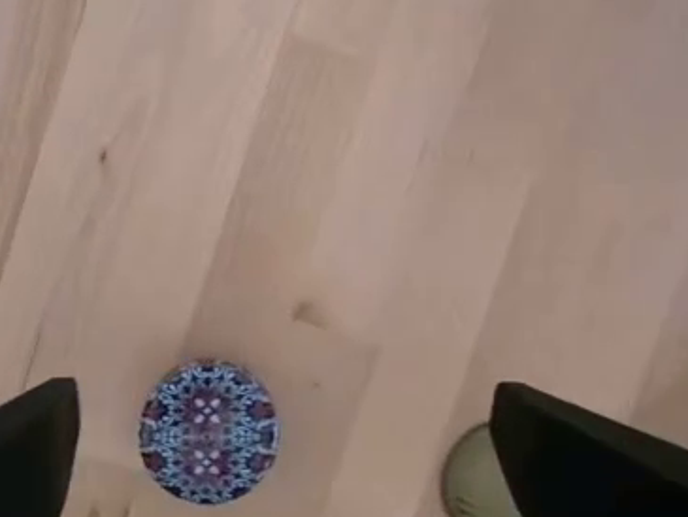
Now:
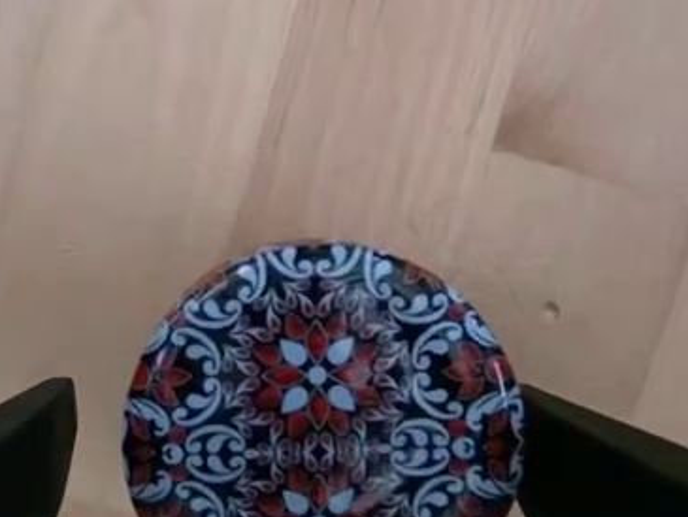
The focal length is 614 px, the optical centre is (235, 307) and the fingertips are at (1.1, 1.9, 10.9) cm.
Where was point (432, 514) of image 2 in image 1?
[246, 460]
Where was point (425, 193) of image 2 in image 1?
[262, 336]
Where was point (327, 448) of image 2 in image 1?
[209, 435]
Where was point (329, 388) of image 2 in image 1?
[211, 415]
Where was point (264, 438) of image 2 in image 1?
[188, 431]
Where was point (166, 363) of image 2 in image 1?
[155, 405]
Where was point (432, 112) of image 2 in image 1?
[267, 300]
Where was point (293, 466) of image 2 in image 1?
[198, 441]
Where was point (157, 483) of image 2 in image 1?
[150, 446]
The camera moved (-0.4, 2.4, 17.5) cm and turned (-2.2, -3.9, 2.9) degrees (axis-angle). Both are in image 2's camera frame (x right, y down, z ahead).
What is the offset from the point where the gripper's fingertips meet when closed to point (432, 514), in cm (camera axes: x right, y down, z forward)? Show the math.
Same point in image 1: (246, 460)
Lens distortion: small
With the camera's turn undone = (246, 460) rotated by (2.2, 3.9, -2.9) degrees = (295, 434)
Shift in x = 295 - 432 = -137 px
Pixels from centre = 295 - 235 = 60 px
Depth = (focal length × move right - pixels from centre × move ahead) / shift = (614 × (-0.4) - 60 × 17.5) / (-137) = (-245.6 - 1050) / (-137) = -1295.6 / (-137) = 9.5 cm
Right of the camera = (x - centre x) × depth / focal length = (432 - 235) × 9.5 / 614 = 3.0 cm
Down from the camera = (y - centre y) × depth / focal length = (514 - 307) × 9.5 / 614 = 3.2 cm
From the fingertips = (right, down, depth) - fingertips = (3.0, 3.2, 9.5) - (1.1, 1.9, 10.9) = (1.9, 1.3, -1.4) cm
Between the fingers? maybe
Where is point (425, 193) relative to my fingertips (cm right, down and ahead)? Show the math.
Same point in image 1: (262, 336)
Lens distortion: small
With the camera's turn undone = (262, 336) rotated by (2.2, 3.9, -2.9) degrees = (305, 310)
Shift in x = 305 - 425 = -120 px
Pixels from centre = 305 - 235 = 70 px
Depth = (focal length × move right - pixels from centre × move ahead) / shift = (614 × (-0.4) - 70 × 17.5) / (-120) = (-245.6 - 1225) / (-120) = -1470.6 / (-120) = 12.3 cm
Right of the camera = (x - centre x) × depth / focal length = (425 - 235) × 12.3 / 614 = 3.8 cm
Down from the camera = (y - centre y) × depth / focal length = (193 - 307) × 12.3 / 614 = -2.3 cm
From the fingertips = (right, down, depth) - fingertips = (3.8, -2.3, 12.3) - (1.1, 1.9, 10.9) = (2.7, -4.2, 1.4) cm
Between the fingers? no
